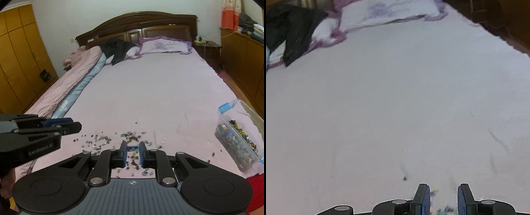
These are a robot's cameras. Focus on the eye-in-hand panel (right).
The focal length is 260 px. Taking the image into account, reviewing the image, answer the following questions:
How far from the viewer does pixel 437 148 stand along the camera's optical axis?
2.101 feet

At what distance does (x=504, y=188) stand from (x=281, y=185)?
0.567m

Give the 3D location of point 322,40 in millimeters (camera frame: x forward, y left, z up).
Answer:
(1467, 451, 390)

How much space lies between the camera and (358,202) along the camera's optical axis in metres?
0.549

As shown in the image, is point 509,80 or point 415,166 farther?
point 509,80

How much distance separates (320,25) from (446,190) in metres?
1.343

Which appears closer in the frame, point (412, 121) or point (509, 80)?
point (412, 121)

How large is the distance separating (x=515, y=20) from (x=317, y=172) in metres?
2.025

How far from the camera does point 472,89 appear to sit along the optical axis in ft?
2.755

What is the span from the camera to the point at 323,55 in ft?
4.455

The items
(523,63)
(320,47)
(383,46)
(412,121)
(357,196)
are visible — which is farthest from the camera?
(320,47)

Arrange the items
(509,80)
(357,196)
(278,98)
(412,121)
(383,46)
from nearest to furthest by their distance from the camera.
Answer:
(357,196) → (412,121) → (509,80) → (278,98) → (383,46)

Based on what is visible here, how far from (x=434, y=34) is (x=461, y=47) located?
0.230 meters

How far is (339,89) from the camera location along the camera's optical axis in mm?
1011

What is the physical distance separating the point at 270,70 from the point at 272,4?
62.9 cm

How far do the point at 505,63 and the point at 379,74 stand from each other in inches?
19.55

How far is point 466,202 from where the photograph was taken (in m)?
0.105

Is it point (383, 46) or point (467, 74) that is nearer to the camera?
point (467, 74)

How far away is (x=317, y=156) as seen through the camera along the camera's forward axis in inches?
27.66

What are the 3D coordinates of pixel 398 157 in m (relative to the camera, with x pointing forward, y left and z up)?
(0.640, 0.000, -0.123)

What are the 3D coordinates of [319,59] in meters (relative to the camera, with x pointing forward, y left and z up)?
(1.321, 0.414, 0.250)

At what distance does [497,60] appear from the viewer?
98.4 cm

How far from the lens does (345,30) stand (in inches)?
62.66
